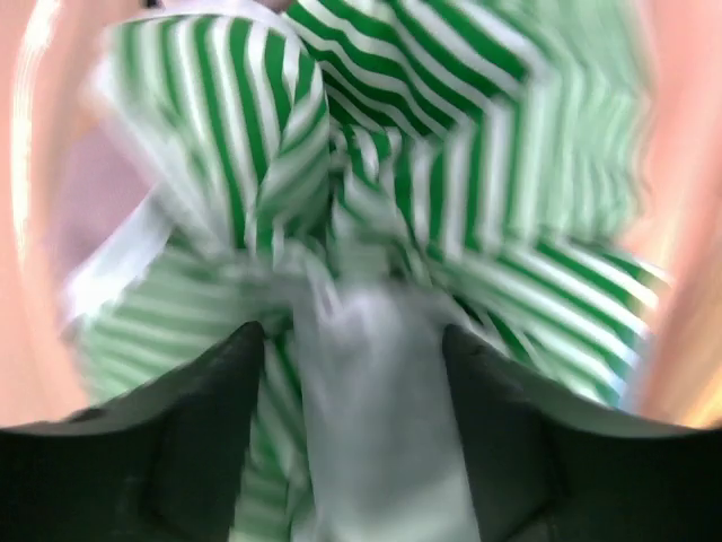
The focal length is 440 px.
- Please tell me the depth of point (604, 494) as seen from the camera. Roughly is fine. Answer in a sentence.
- It's roughly 57 millimeters from the lens.
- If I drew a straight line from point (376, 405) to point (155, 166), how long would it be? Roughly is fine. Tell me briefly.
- roughly 93 millimeters
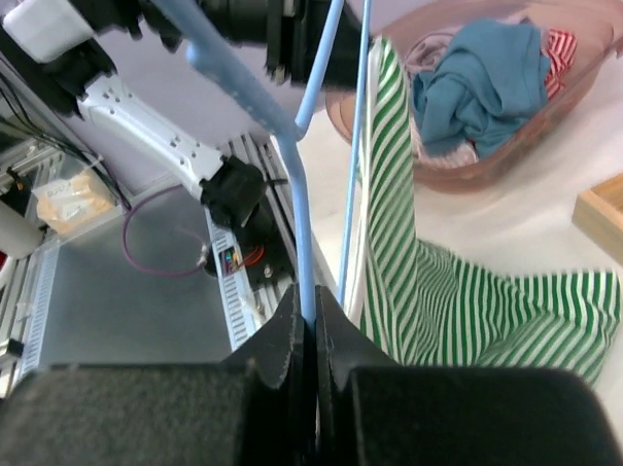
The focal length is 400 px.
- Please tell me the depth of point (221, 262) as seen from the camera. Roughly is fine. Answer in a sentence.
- It's roughly 656 millimeters from the lens.
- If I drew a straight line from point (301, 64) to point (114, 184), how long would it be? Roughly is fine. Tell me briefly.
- roughly 662 millimeters
